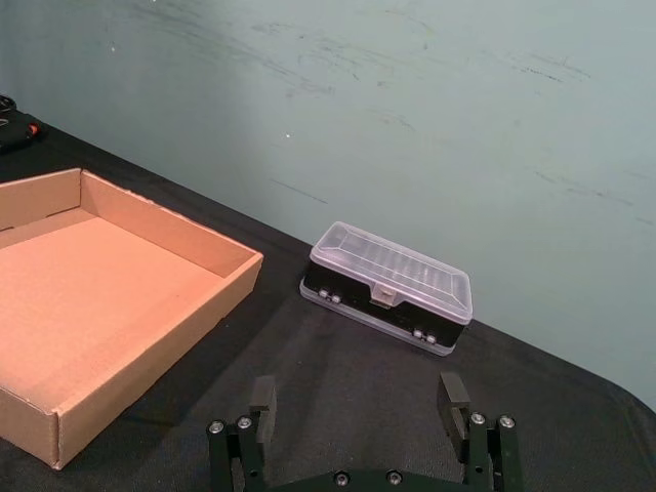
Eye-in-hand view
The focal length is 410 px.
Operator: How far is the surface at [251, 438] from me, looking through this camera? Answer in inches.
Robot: About 5.1 inches.
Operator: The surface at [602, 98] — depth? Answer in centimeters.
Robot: 55.5 centimeters, roughly.
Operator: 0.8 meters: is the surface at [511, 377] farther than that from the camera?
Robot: no
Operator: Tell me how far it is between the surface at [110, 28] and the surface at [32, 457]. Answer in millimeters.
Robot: Roughly 836 millimeters.
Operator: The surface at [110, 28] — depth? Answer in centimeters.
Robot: That's 77.9 centimeters.
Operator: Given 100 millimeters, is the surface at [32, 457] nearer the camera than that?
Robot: no
